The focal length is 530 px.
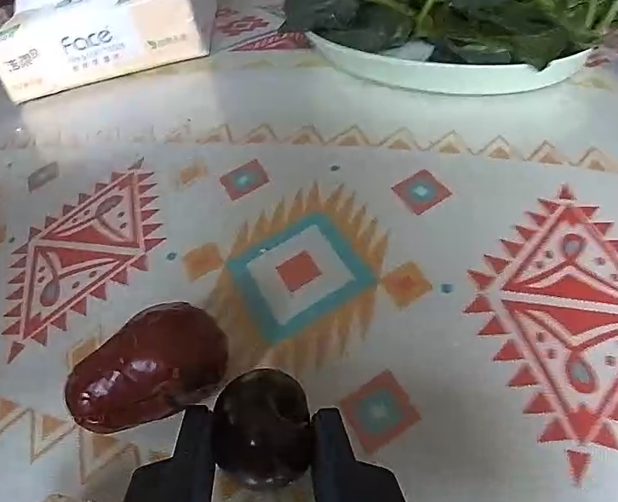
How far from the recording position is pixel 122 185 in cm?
22.4

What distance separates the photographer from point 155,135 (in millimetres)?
250

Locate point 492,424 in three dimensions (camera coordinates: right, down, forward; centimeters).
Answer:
(5.0, 4.5, 12.8)

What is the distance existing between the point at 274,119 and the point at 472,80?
9.4cm

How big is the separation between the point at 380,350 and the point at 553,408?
0.176 feet

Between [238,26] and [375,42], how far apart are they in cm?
13.6

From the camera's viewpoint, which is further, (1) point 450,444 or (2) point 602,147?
(2) point 602,147

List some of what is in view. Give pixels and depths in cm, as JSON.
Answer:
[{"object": "red date", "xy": [145, 367], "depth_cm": 12.4}, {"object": "small dark round fruit", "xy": [262, 436], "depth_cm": 11.3}, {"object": "tissue box", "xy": [107, 40], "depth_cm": 28.4}]

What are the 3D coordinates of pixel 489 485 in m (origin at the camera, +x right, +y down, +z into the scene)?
(0.047, 0.058, 0.117)

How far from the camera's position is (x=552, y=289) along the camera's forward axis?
15.5cm

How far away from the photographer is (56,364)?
16.0 centimetres

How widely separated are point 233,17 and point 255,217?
22.4 cm

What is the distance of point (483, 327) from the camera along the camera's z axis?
150 millimetres

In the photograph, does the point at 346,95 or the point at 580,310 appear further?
the point at 346,95

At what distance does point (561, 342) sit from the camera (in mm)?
142

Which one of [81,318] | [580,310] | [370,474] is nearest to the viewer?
[370,474]

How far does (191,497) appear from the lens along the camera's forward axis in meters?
0.08

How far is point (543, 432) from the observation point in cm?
12.4
